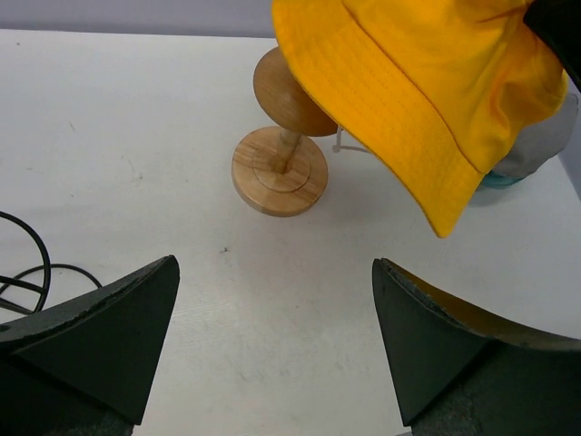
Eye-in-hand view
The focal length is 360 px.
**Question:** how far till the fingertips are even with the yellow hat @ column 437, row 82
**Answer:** 10.7 cm from the fingertips.

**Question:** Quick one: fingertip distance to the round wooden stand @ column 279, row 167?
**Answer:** roughly 40.5 cm

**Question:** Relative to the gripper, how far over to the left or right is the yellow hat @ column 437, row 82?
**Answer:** Just about 8.7 cm to the right.

